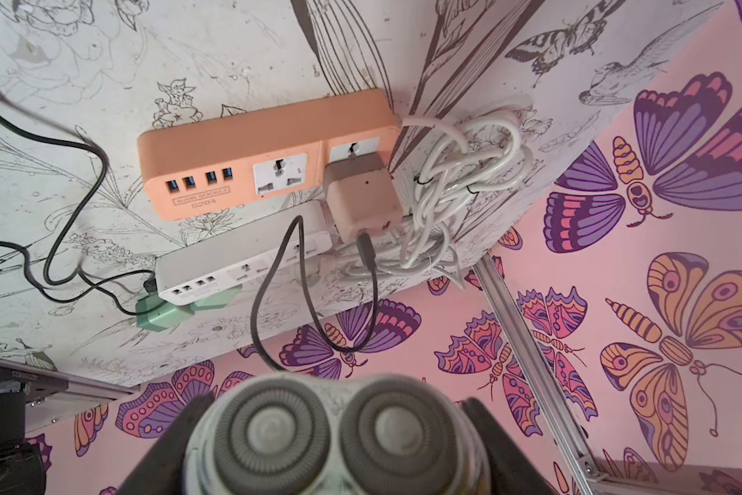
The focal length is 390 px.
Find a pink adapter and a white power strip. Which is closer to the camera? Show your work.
Pink adapter: pixel (361, 194), depth ≈ 25.1 cm
White power strip: pixel (243, 272), depth ≈ 36.1 cm
Compare the depths: 25.1 < 36.1
Closer to the camera: pink adapter
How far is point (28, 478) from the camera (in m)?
0.411
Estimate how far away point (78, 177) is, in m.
0.239
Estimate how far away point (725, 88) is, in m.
0.365
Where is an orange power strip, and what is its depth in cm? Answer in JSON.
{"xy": [255, 157], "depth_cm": 23.0}
